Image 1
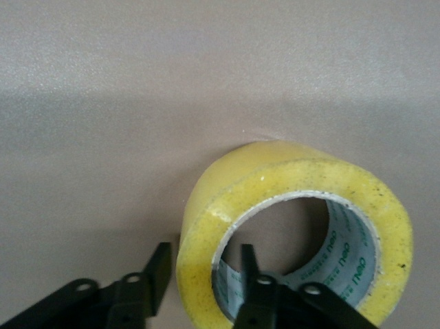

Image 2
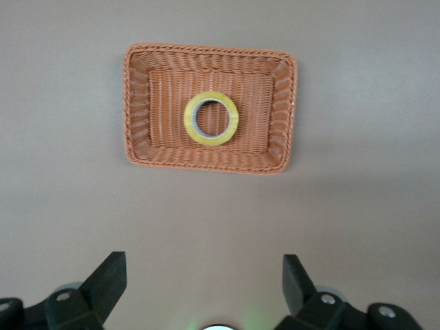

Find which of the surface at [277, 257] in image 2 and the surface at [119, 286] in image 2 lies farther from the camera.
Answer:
The surface at [277, 257] in image 2
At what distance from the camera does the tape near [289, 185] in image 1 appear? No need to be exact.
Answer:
104 millimetres
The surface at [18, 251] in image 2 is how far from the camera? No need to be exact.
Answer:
679 millimetres
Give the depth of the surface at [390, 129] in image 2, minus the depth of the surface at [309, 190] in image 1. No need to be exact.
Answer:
486 millimetres
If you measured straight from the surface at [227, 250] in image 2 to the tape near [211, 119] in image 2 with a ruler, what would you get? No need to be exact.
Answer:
320 millimetres
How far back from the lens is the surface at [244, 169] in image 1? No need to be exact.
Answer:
110 millimetres
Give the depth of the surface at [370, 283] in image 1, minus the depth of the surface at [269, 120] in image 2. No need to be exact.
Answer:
-474 millimetres
